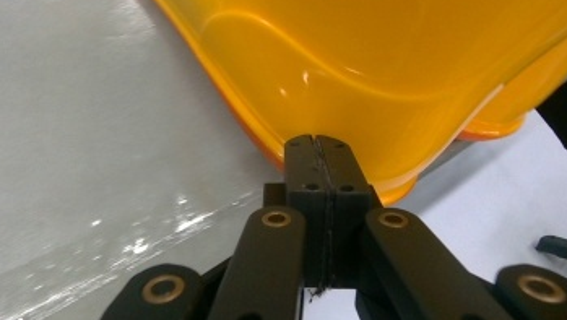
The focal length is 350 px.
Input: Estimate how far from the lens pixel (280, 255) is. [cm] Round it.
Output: Around 7 centimetres.
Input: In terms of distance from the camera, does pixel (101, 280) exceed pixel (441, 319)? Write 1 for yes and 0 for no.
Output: 1
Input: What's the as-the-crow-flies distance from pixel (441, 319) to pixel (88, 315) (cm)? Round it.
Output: Around 28 centimetres.
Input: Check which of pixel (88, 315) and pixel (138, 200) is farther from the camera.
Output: Pixel (138, 200).
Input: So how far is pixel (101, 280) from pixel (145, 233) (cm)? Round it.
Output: Around 5 centimetres.
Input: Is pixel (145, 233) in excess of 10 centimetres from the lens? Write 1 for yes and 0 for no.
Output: 1
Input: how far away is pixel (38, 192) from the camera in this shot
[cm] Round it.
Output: Around 28 centimetres.
